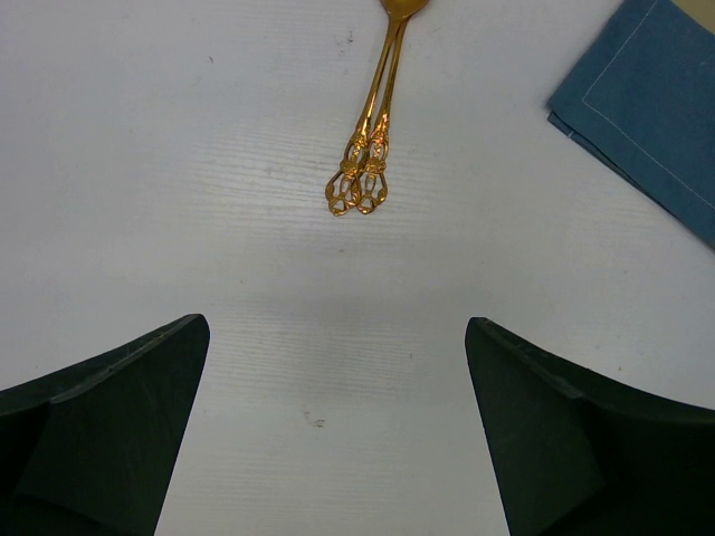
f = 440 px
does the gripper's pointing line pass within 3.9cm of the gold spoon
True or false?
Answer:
False.
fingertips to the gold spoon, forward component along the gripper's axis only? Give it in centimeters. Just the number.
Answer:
18
